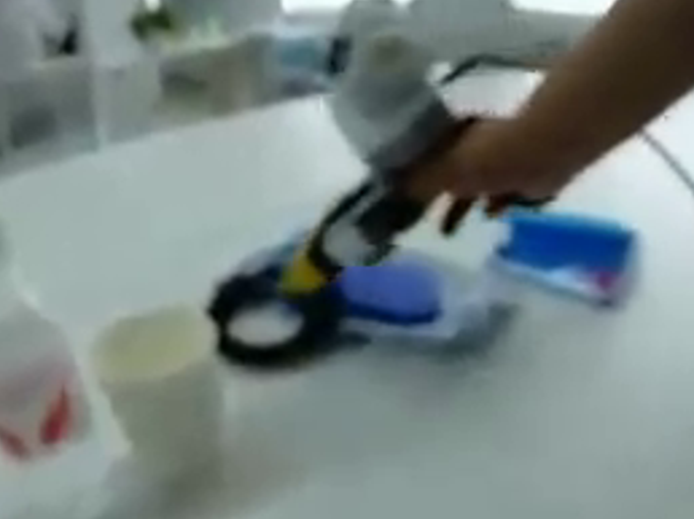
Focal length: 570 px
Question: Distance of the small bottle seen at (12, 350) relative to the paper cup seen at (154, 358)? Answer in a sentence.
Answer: The straight-line distance between the paper cup seen at (154, 358) and the small bottle seen at (12, 350) is 8.5 centimeters.

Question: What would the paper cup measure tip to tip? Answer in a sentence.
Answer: The longest side of the paper cup is approximately 9.9 centimeters.

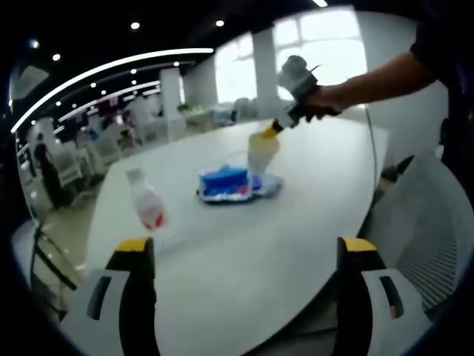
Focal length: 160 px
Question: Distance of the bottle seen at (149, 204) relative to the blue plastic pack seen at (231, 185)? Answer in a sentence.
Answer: The straight-line distance between the blue plastic pack seen at (231, 185) and the bottle seen at (149, 204) is 23.3 centimeters.

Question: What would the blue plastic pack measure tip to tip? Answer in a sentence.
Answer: The longest side of the blue plastic pack is approximately 24.1 centimeters.

